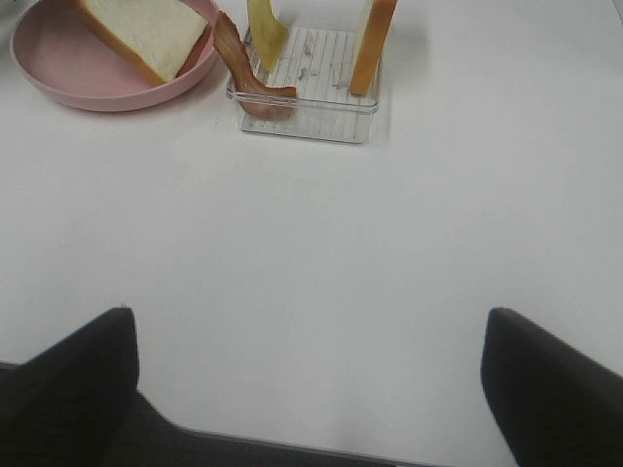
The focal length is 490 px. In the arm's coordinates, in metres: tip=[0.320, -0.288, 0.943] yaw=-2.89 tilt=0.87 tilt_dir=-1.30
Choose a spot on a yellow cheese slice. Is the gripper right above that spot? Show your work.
Yellow cheese slice: pixel (269, 33)
Going straight down, the gripper lands at: (311, 430)
Offset right in the picture: about -0.039 m
Offset up in the picture: about 0.371 m
Picture right, in the arm's axes = (cos(yaw), sin(yaw)) = (cos(-2.89), sin(-2.89)) = (-0.969, -0.249)
Picture up, in the arm's axes = (-sin(yaw), cos(yaw)) = (0.249, -0.969)
Move = offset right * picture right + offset up * picture up = -0.039 * (-0.969, -0.249) + 0.371 * (0.249, -0.969) = (0.130, -0.350) m
Target = tip + move = (0.320, -0.288) + (0.130, -0.350) = (0.450, -0.638) m
Distance to move = sqrt(0.130^2 + (-0.350)^2) = 0.373 m
Lined up (within 0.02 m)? 0.373 >= 0.02, so no
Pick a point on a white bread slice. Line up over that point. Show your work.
White bread slice: pixel (154, 34)
Going straight down, the gripper lands at: (311, 430)
Offset right in the picture: about -0.151 m
Offset up in the picture: about 0.362 m
Picture right, in the arm's axes = (cos(yaw), sin(yaw)) = (cos(-2.89), sin(-2.89)) = (-0.969, -0.249)
Picture up, in the arm's axes = (-sin(yaw), cos(yaw)) = (0.249, -0.969)
Move = offset right * picture right + offset up * picture up = -0.151 * (-0.969, -0.249) + 0.362 * (0.249, -0.969) = (0.236, -0.313) m
Target = tip + move = (0.320, -0.288) + (0.236, -0.313) = (0.556, -0.601) m
Distance to move = sqrt(0.236^2 + (-0.313)^2) = 0.392 m
Already lined up (within 0.02 m)? 0.392 >= 0.02, so no
